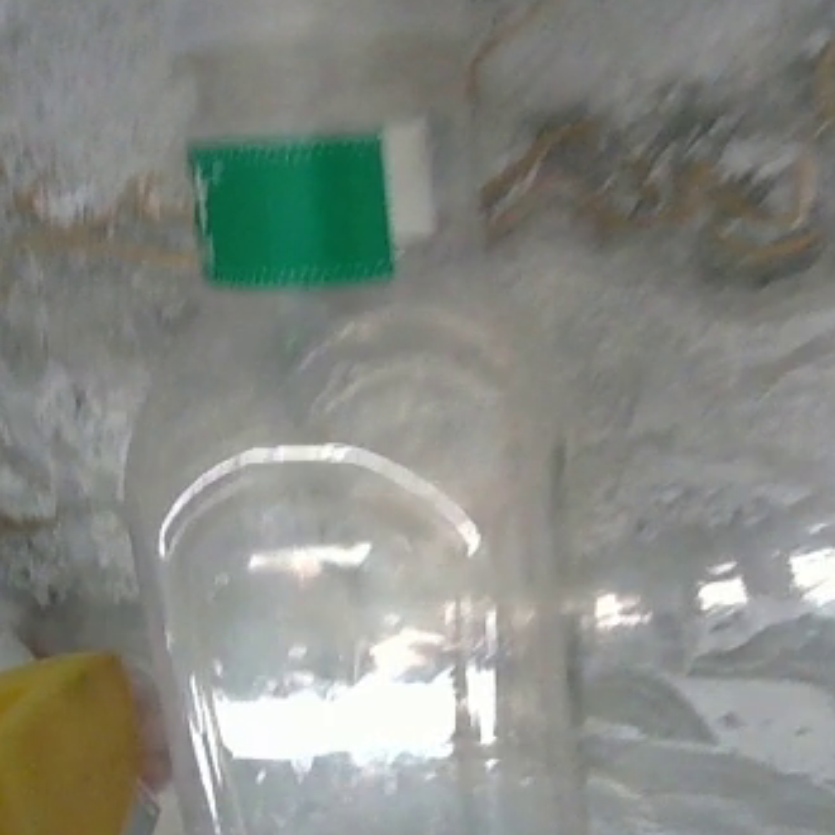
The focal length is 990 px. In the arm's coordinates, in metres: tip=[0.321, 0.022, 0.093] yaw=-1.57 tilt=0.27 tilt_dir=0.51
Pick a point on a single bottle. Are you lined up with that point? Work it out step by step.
Single bottle: at (355, 651)
Going straight down, the gripper lands at: (569, 423)
Gap right in the picture ≈ -0.042 m
Gap up in the picture ≈ -0.048 m
Picture right, in the arm's axes = (cos(yaw), sin(yaw)) = (cos(-1.57), sin(-1.57)) = (0.001, -1.000)
Picture up, in the arm's axes = (-sin(yaw), cos(yaw)) = (1.000, 0.001)
Move = gap right · picture right + gap up · picture up = -0.042 · (0.001, -1.000) + (-0.048) · (1.000, 0.001) = (-0.048, 0.042) m
New position = tip + move = (0.321, 0.022) + (-0.048, 0.042) = (0.273, 0.064) m
Length of the move = √((-0.048)² + 0.042²) = 0.064 m
Lined up (within 0.02 m)? 0.064 ≥ 0.02, so no
